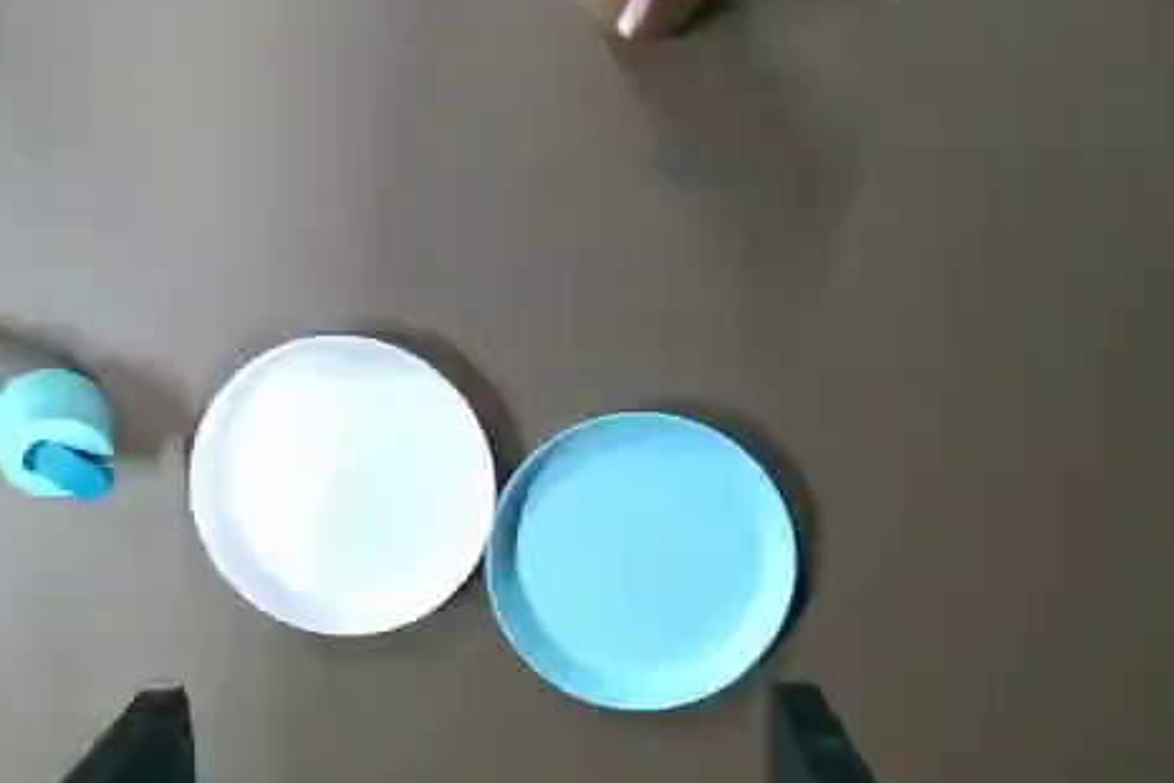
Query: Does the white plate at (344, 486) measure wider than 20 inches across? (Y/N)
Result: N.
